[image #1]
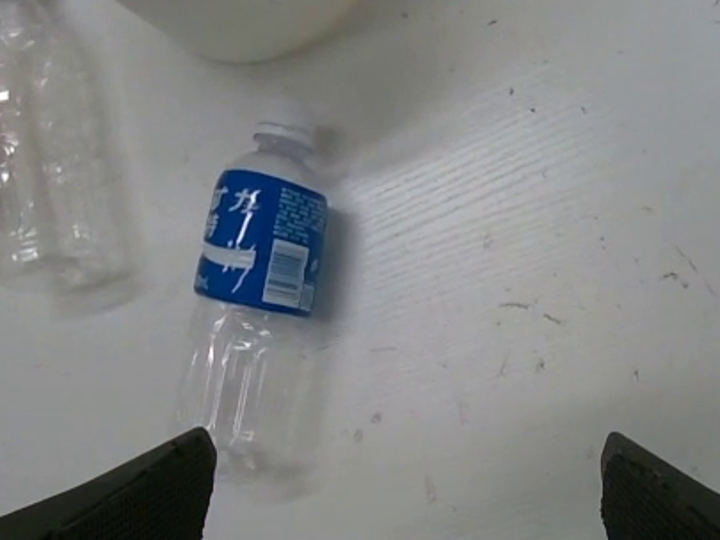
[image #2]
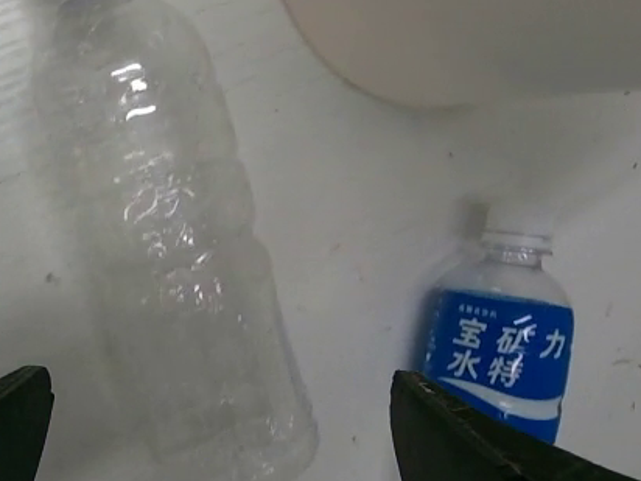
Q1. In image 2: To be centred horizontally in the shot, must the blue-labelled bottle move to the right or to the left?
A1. Left

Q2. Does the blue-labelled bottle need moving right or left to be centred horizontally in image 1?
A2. Right

